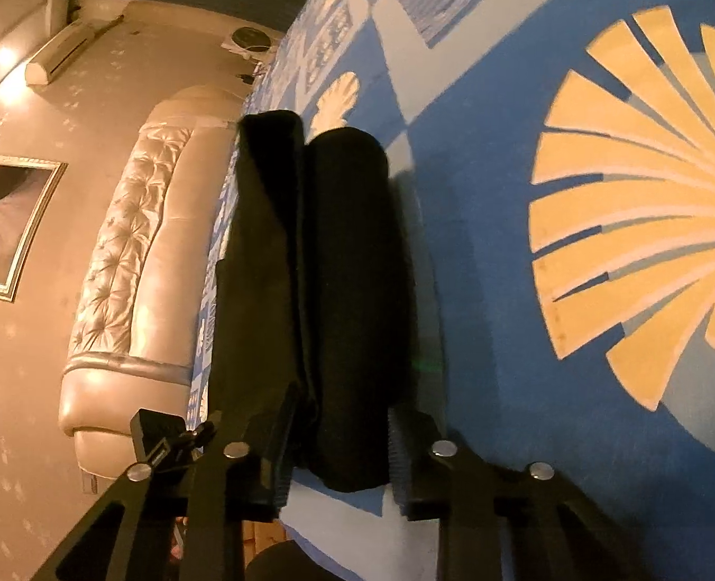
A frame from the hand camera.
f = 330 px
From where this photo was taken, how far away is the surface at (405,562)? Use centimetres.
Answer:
10.4 centimetres
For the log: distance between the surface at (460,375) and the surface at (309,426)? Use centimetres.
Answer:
6.1 centimetres
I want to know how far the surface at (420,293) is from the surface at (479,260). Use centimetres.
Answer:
3.4 centimetres
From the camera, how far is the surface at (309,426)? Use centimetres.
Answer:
11.7 centimetres
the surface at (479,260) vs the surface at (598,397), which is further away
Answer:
the surface at (479,260)
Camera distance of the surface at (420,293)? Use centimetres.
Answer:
14.2 centimetres
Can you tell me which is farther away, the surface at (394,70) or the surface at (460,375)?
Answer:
the surface at (394,70)
